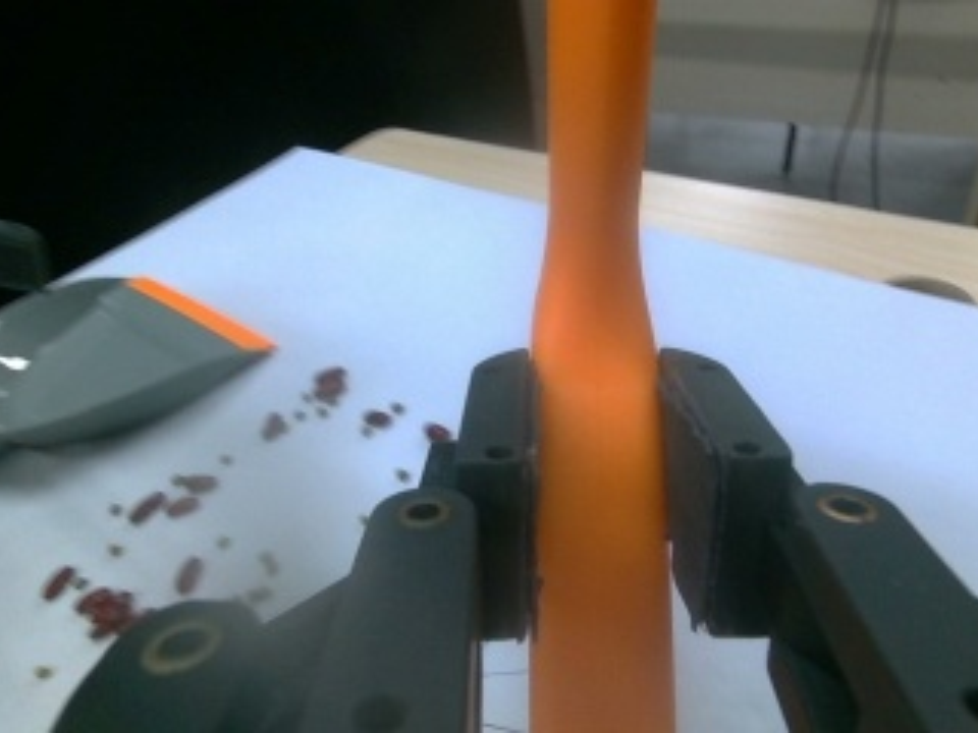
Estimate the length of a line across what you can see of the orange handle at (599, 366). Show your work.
True span ≈ 1.7 cm
Edge pixels: (539, 366), (655, 366)
Span in pixels = 655 - 539 = 116 px
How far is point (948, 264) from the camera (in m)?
0.372
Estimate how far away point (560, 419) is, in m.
0.092
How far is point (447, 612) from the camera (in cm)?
5.5
